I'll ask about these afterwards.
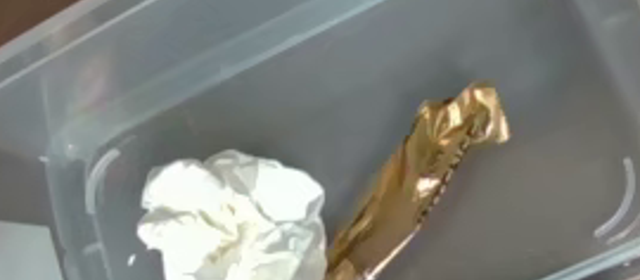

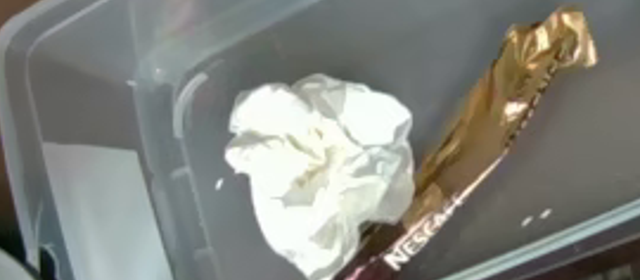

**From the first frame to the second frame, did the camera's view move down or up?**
Down.

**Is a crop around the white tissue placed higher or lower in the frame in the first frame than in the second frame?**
Lower.

